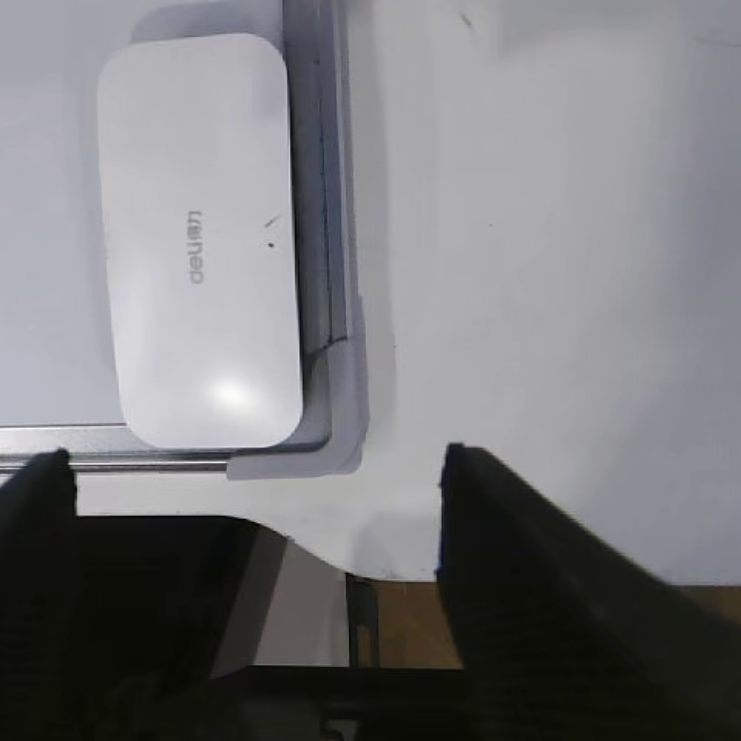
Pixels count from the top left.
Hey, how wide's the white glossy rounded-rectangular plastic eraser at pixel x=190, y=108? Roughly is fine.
6 centimeters
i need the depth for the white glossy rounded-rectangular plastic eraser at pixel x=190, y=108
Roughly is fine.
23 centimeters
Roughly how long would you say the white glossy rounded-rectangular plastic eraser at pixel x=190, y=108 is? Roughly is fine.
13 centimeters
